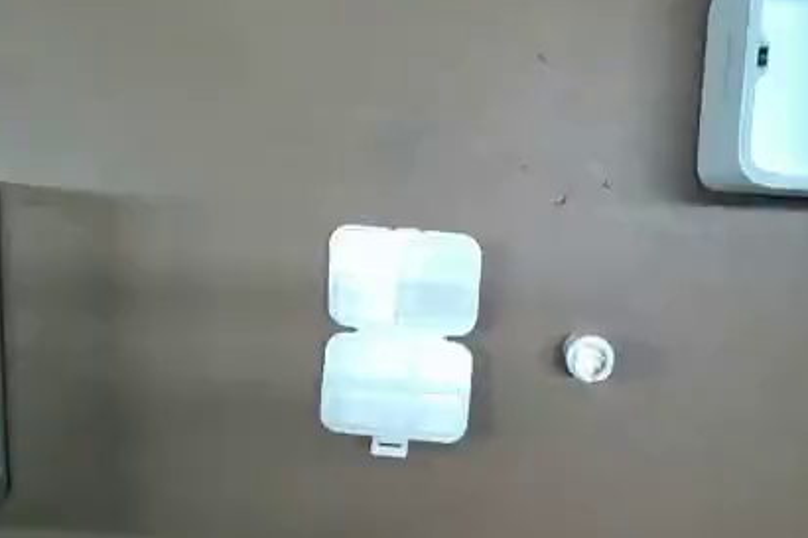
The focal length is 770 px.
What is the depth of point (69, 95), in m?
0.556
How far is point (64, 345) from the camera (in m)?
0.586
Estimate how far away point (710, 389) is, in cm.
58.0
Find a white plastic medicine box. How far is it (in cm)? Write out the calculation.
Position in the image: (403, 286)
Endpoints: (392, 456), (407, 230)
Size in the image = √((407 - 392)² + (456 - 230)²) = 226 px
Real size ≈ 16.4 cm
Depth = focal length · real size / size in the image = 770 · 16.4 / 226 = 55.9 cm
